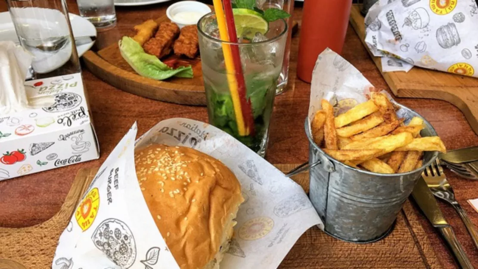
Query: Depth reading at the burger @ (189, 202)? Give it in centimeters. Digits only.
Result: 47.1
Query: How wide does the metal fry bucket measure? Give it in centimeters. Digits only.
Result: 10.6
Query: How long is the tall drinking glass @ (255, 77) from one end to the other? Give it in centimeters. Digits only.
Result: 12.3
